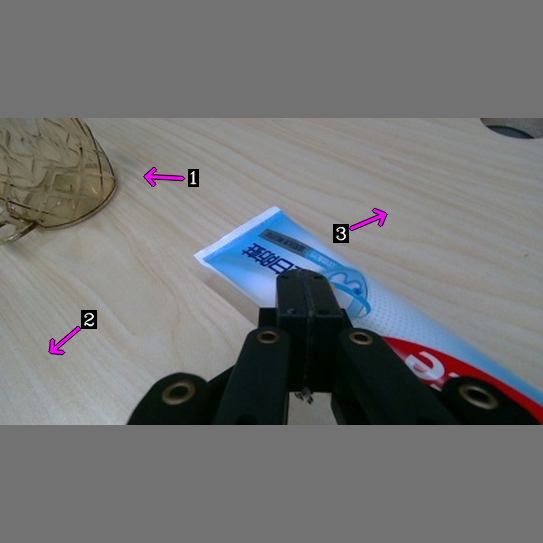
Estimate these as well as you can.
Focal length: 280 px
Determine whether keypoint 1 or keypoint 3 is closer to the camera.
keypoint 3
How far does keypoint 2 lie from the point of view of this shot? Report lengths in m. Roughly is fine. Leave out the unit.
0.14
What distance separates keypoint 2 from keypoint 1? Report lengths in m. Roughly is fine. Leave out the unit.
0.13
